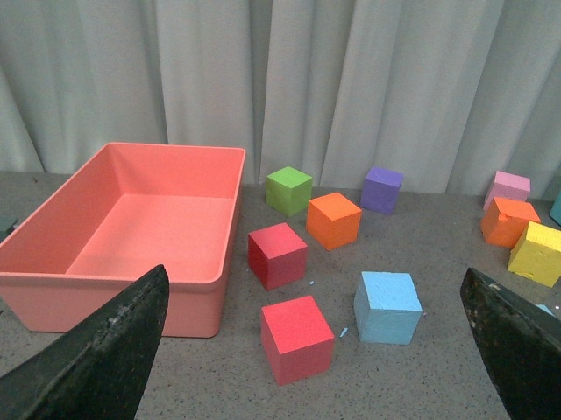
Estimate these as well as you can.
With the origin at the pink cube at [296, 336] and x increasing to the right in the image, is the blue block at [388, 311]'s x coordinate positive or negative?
Positive.

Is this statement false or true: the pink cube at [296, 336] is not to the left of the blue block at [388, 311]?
False.

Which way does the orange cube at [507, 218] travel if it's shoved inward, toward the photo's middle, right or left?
Left.

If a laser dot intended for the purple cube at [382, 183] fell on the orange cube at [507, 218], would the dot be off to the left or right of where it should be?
Right.

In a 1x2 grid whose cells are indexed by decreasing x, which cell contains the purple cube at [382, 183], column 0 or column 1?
Column 0.

